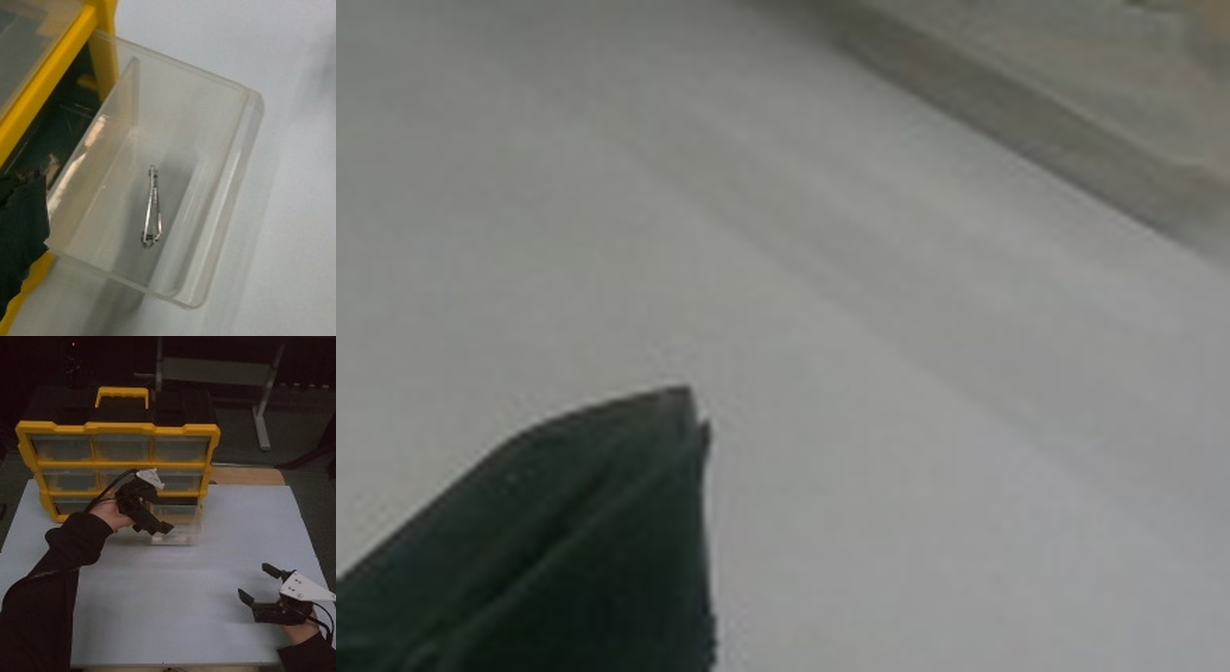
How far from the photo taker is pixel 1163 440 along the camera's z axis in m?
0.226

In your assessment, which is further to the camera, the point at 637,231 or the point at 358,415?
the point at 637,231

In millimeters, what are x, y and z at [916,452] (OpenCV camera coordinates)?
(22, 19, 228)

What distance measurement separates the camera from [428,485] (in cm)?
23.2

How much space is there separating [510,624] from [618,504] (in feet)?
0.036

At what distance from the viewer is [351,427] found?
9.64 inches

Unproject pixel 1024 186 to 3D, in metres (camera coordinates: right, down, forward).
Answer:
(0.052, -0.032, 0.294)

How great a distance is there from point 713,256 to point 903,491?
7.6 centimetres

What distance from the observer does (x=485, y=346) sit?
26.0 cm

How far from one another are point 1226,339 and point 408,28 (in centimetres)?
21.7

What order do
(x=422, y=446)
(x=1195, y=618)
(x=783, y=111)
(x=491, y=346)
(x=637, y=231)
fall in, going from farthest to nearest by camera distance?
(x=783, y=111) > (x=637, y=231) > (x=491, y=346) > (x=422, y=446) > (x=1195, y=618)

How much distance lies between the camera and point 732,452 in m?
0.232

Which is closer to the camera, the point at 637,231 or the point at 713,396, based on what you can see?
the point at 713,396

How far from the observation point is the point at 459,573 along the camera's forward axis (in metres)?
0.075

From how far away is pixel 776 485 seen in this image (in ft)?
0.739

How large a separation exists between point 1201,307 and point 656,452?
189mm

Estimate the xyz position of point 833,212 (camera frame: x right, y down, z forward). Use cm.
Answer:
(1.2, -2.5, 28.8)

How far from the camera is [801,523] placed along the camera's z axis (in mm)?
218

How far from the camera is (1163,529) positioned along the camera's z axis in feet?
0.688

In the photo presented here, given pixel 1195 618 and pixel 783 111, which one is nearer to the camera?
pixel 1195 618

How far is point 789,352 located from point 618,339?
30 mm

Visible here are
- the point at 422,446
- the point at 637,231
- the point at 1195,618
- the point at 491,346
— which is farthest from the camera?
the point at 637,231

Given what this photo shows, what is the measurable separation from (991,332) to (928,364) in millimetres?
15
